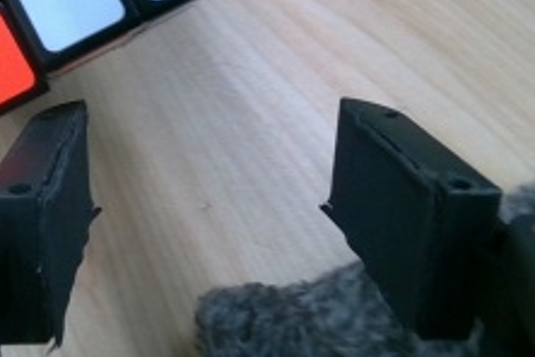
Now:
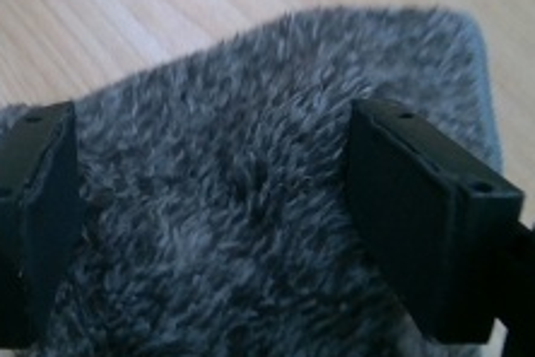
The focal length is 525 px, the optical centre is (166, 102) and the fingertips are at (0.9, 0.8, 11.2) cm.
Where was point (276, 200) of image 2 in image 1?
out of view
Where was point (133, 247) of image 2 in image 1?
out of view
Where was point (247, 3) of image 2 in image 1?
[498, 177]
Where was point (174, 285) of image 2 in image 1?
out of view
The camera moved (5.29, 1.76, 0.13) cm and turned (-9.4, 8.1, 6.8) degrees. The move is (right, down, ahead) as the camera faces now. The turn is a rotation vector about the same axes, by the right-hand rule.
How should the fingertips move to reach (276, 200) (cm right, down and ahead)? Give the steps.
In image 1: out of view, so can't triangulate
Estimated depth ≈ 10.7 cm
Right of the camera = (x − centre x) × depth ÷ focal length = (276 − 166) × 10.7 ÷ 525 = 2.2 cm
Down from the camera = (y − centre y) × depth ÷ focal length = (200 − 102) × 10.7 ÷ 525 = 2.0 cm
Offset = (right, down, depth) − fingertips = (2.2, 2.0, 10.7) − (0.9, 0.8, 11.2) = (1.3, 1.2, -0.5) cm
Between the fingers? yes
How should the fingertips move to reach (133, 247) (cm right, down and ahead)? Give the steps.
In image 1: out of view, so can't triangulate
Estimated depth ≈ 10.4 cm
Right of the camera = (x − centre x) × depth ÷ focal length = (133 − 166) × 10.4 ÷ 525 = -0.7 cm
Down from the camera = (y − centre y) × depth ÷ focal length = (247 − 102) × 10.4 ÷ 525 = 2.9 cm
Offset = (right, down, depth) − fingertips = (-0.7, 2.9, 10.4) − (0.9, 0.8, 11.2) = (-1.6, 2.1, -0.8) cm
Between the fingers? maybe
